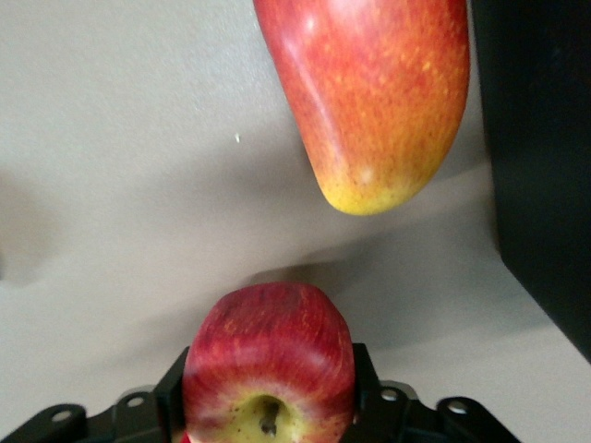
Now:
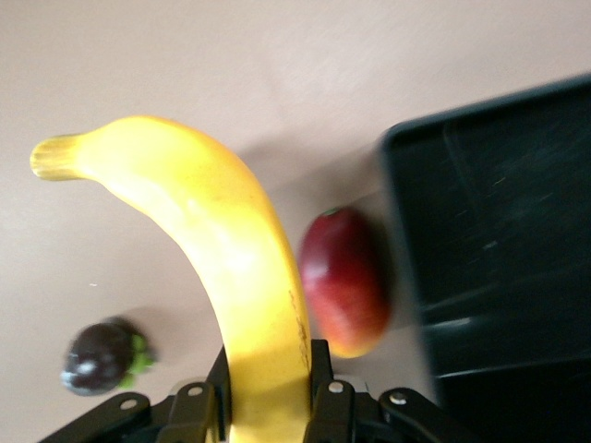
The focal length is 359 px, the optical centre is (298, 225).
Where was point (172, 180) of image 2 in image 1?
out of view
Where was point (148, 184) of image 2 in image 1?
out of view
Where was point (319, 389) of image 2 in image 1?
on the gripper
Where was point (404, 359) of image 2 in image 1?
[456, 242]
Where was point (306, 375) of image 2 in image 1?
moved
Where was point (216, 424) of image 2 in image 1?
on the gripper
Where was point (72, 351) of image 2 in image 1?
out of view
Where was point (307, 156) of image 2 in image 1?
out of view
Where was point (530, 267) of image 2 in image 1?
out of view
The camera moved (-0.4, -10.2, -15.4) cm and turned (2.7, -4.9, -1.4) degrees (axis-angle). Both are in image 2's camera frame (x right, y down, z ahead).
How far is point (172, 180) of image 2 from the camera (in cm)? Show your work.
In image 1: out of view, so can't triangulate
Estimated depth ≈ 11.7 cm
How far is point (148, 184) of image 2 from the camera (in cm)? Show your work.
In image 1: out of view, so can't triangulate
Estimated depth ≈ 11.8 cm
